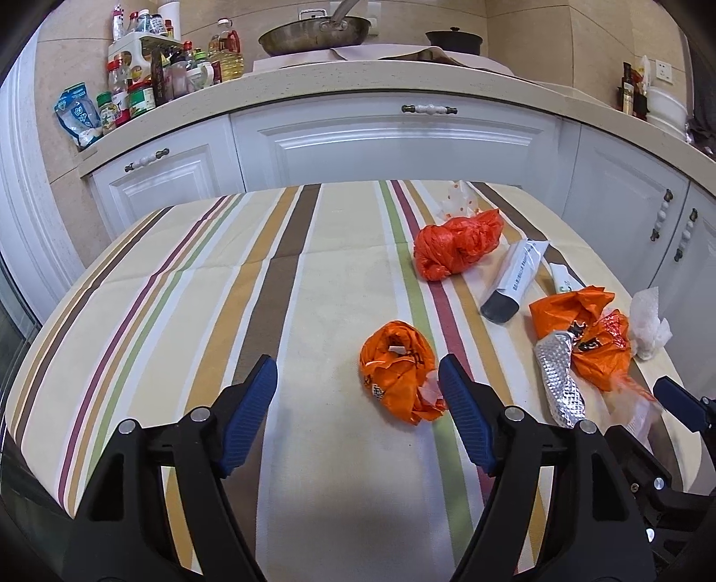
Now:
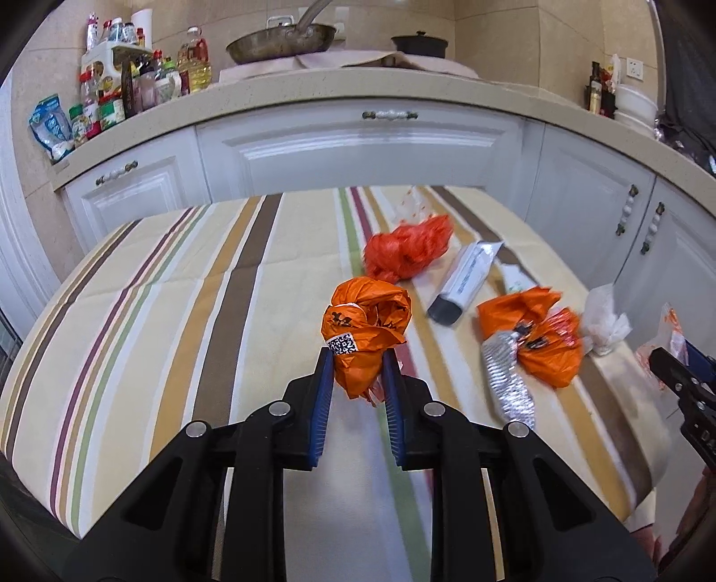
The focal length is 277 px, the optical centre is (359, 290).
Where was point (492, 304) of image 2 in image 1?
[546, 302]
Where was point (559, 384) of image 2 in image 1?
[607, 387]
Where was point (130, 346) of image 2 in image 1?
[158, 334]
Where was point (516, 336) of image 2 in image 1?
[571, 336]
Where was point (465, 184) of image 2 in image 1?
[504, 182]
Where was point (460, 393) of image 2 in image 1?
[515, 394]
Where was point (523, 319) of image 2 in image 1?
[577, 319]
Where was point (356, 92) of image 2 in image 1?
[395, 85]
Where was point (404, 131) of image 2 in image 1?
[443, 126]
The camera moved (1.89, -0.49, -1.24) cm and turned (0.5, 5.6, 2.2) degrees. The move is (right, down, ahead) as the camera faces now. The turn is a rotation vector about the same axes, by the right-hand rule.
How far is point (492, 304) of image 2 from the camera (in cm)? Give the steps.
Match in image 1: (546, 302)
Lens distortion: too large to triangulate
Estimated depth ≈ 18.8 cm
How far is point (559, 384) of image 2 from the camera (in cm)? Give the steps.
Match in image 1: (607, 387)
Lens distortion: too large to triangulate
Estimated depth ≈ 15.2 cm
